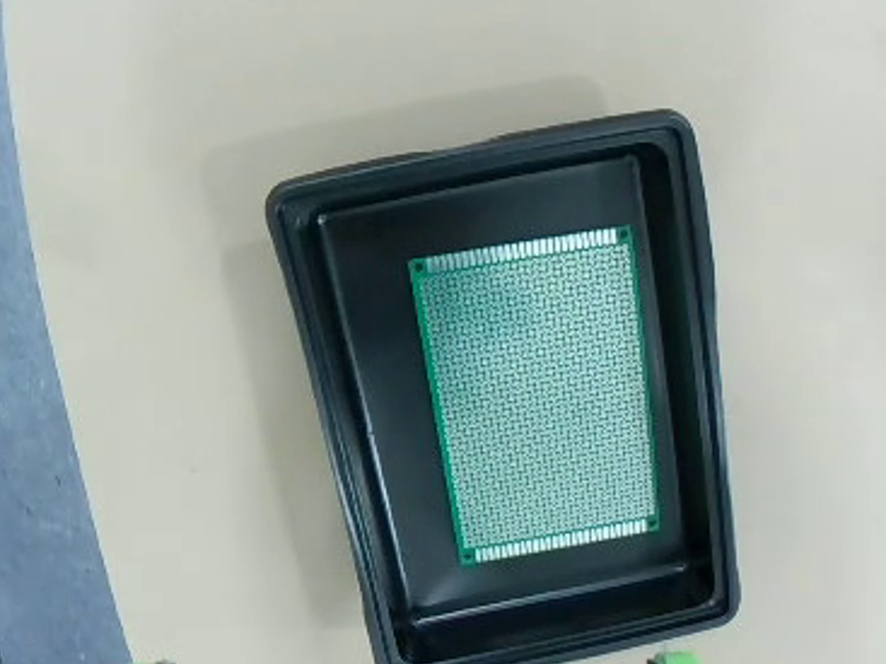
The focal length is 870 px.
- the green board seen at (527, 324) width: 0.078 meters
- estimated width of the black tray: 0.133 meters
